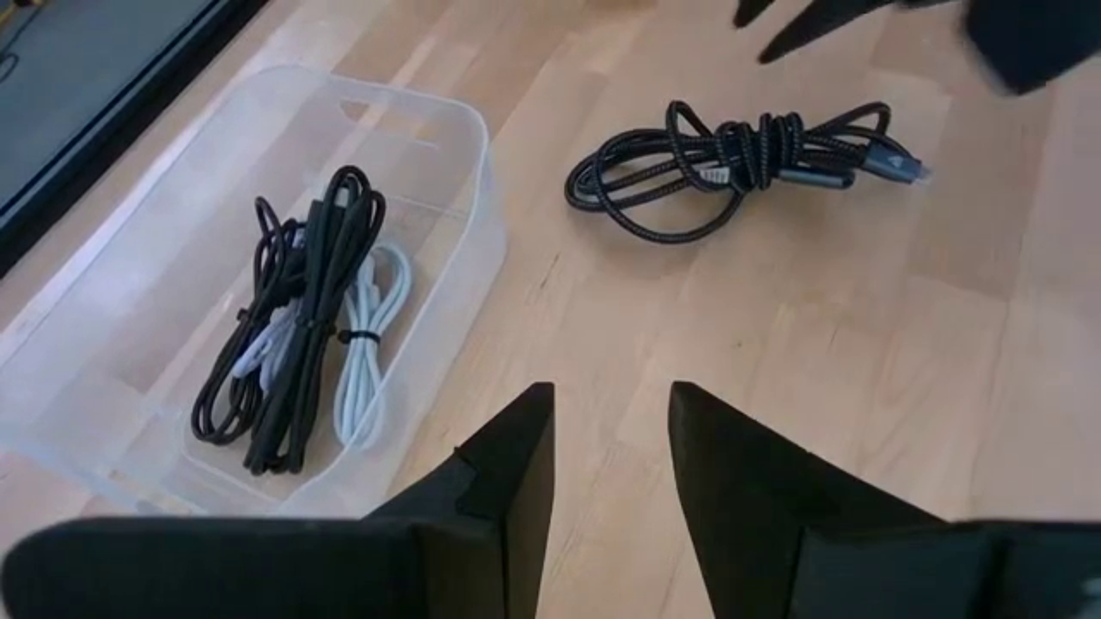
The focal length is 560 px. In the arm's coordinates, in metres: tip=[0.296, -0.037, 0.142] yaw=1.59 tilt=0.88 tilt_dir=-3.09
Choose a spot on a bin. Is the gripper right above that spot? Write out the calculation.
Bin: pixel (437, 189)
Where the gripper would land: (596, 540)
Offset right in the image: about -0.091 m
Offset up in the image: about 0.205 m
Image right, in the arm's axes = (cos(yaw), sin(yaw)) = (cos(1.59), sin(1.59)) = (-0.019, 1.000)
Image up, in the arm's axes = (-sin(yaw), cos(yaw)) = (-1.000, -0.019)
Move = offset right * image right + offset up * image up = -0.091 * (-0.019, 1.000) + 0.205 * (-1.000, -0.019) = (-0.203, -0.095) m
Target = tip + move = (0.296, -0.037) + (-0.203, -0.095) = (0.093, -0.132) m
Distance to move = sqrt((-0.203)^2 + (-0.095)^2) = 0.224 m
Lined up (within 0.02 m)? 0.224 >= 0.02, so no
